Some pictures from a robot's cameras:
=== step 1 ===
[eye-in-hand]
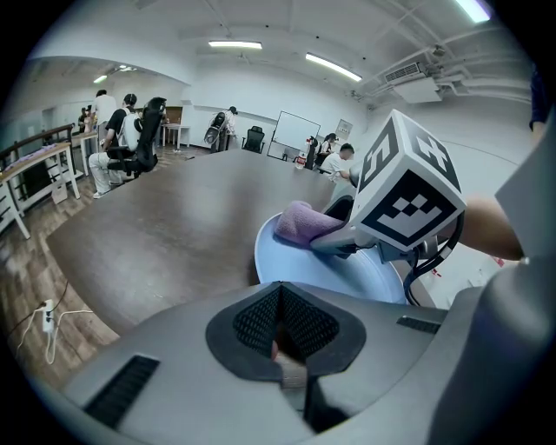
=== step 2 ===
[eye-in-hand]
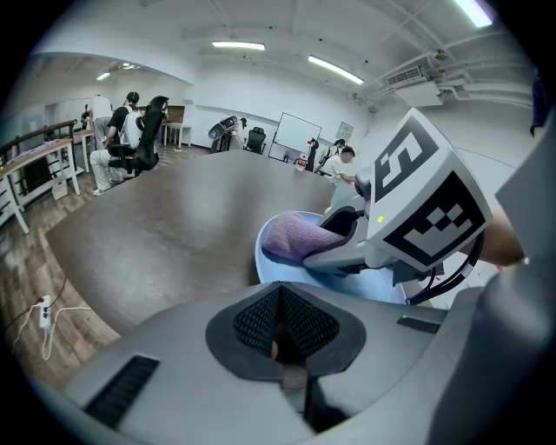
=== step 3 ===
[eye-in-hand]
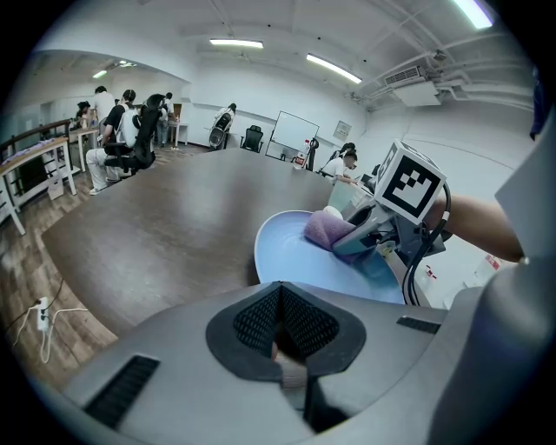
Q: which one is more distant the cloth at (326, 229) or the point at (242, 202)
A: point at (242, 202)
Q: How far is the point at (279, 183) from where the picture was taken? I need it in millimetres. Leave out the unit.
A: 486
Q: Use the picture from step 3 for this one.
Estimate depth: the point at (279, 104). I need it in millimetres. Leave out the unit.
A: 3426
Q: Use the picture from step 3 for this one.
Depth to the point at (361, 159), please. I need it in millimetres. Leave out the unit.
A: 3650
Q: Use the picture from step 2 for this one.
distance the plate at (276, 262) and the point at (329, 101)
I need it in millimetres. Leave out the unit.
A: 5314
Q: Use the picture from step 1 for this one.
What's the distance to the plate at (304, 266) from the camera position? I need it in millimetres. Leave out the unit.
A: 175
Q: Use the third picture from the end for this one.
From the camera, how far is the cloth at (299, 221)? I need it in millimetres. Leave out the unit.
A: 194
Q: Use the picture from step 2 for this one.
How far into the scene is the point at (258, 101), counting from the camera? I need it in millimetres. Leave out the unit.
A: 3391
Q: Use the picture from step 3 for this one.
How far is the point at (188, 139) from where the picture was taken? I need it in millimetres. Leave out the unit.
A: 3890
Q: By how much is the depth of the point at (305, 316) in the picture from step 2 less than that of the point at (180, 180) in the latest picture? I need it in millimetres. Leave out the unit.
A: 201
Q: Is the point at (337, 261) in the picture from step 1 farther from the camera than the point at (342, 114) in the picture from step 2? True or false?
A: False
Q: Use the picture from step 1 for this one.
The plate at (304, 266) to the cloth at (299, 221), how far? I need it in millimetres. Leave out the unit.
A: 66
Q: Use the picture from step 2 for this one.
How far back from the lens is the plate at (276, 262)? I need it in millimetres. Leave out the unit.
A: 168
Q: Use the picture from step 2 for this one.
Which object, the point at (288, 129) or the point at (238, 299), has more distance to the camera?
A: point at (288, 129)
